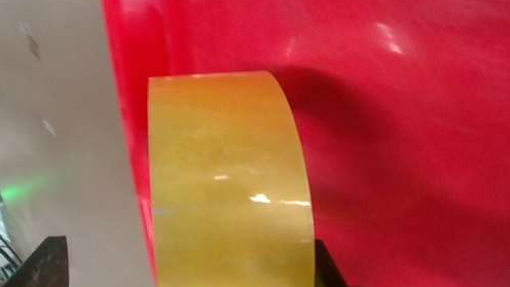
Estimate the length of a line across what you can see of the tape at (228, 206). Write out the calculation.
Actual size: about 4.8 cm
Opposite edges: (152, 215), (311, 206)
Size in the image = sqrt((311 - 152)^2 + (215 - 206)^2) = 159 px
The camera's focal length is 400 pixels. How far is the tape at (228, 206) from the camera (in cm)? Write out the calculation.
Depth = focal length * actual size / size in the image = 400 * 4.8 / 159 = 12.1 cm
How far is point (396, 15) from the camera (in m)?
0.141
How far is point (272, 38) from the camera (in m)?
0.187
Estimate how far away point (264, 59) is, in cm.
19.5
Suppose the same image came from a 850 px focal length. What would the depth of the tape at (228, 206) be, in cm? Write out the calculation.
Depth = focal length * actual size / size in the image = 850 * 4.8 / 159 = 25.7 cm
